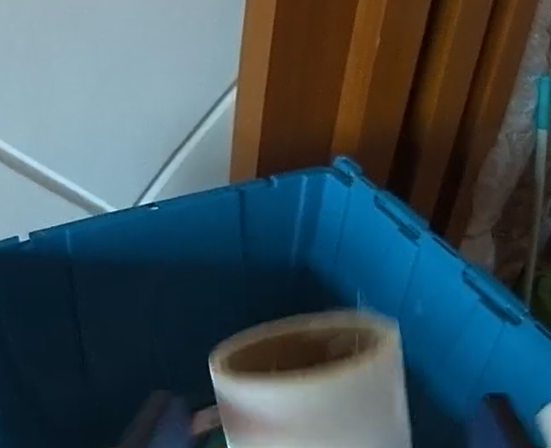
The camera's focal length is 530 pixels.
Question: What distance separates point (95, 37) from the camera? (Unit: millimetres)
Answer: The camera is 546 millimetres from point (95, 37).

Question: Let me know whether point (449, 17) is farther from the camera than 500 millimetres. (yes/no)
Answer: Yes.

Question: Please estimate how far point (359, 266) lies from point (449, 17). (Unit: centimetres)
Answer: 38.4 centimetres

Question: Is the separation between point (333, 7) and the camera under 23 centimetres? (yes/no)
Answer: No.

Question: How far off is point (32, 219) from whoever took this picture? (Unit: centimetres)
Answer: 61.0 centimetres.

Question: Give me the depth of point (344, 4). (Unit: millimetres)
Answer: Close to 582 millimetres.

